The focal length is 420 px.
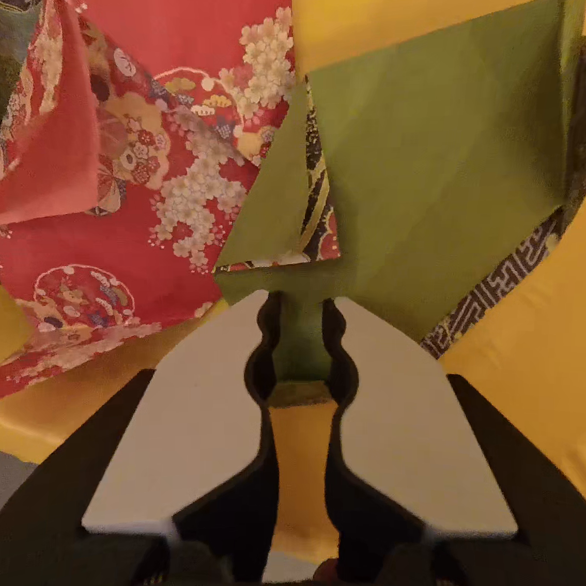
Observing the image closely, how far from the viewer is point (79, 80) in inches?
3.89

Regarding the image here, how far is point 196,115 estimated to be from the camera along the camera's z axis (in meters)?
0.114

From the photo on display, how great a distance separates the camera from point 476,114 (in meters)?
0.102

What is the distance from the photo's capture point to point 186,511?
0.061 metres

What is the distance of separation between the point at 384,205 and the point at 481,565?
85 mm

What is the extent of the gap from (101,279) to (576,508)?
133 mm

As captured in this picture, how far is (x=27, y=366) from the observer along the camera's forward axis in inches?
4.54

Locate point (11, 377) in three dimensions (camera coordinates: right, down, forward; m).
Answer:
(-0.075, 0.023, 0.110)

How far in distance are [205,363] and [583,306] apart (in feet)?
0.341

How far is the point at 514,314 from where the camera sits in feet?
0.449

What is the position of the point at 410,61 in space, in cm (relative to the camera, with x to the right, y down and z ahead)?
(2.7, -5.2, 10.2)

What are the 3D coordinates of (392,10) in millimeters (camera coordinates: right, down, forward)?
(25, -69, 110)

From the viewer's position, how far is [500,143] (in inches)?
4.07

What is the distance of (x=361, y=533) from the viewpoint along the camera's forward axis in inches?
2.67

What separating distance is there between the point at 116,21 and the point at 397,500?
11.4 centimetres

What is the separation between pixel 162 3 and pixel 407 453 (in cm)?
10.9

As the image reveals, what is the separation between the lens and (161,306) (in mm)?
141
